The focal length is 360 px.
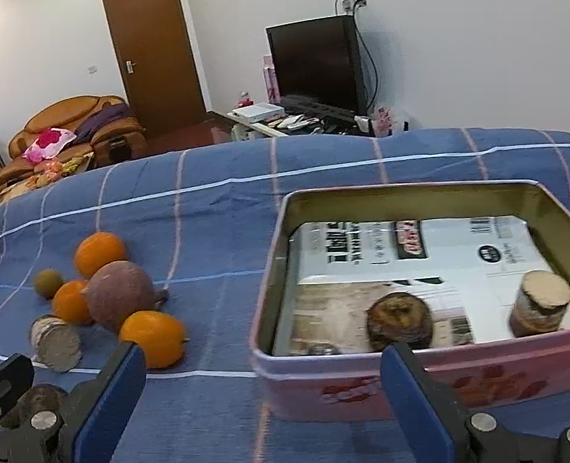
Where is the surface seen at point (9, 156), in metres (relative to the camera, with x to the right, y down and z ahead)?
(-3.148, -0.915, 3.241)

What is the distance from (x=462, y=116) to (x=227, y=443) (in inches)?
51.92

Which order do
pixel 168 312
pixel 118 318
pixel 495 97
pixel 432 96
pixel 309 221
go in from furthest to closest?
pixel 432 96
pixel 495 97
pixel 309 221
pixel 168 312
pixel 118 318

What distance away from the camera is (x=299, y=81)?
1816 mm

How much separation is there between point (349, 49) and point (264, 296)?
1452 millimetres

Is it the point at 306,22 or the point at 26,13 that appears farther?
the point at 26,13

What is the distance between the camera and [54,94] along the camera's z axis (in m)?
3.284

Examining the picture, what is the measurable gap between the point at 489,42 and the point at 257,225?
3.633 feet

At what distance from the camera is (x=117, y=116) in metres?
3.143

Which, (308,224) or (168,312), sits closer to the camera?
(168,312)

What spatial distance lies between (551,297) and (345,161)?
19.5 cm

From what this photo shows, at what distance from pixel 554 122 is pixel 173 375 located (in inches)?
45.14

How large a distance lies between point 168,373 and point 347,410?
10.6 centimetres

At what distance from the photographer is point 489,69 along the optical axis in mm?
967

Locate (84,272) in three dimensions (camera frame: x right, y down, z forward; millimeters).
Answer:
(-169, 34, 272)

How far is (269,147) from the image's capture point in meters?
0.322

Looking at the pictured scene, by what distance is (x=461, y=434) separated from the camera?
0.215 ft

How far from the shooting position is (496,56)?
3.023 feet

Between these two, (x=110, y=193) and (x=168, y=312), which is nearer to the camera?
(x=168, y=312)

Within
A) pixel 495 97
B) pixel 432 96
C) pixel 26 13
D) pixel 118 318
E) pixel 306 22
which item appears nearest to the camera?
pixel 118 318

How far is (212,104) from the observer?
416.1cm

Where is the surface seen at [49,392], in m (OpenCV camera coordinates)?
(-0.130, 0.089, 0.156)

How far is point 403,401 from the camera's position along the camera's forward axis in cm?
8.9
